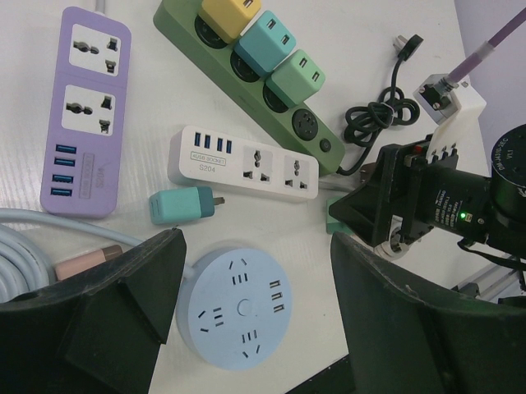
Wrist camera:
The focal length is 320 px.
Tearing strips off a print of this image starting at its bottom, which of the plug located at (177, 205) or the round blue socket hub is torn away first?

the round blue socket hub

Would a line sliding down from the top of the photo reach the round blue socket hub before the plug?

no

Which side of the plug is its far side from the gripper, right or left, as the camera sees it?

left

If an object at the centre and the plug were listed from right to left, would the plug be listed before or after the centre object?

after

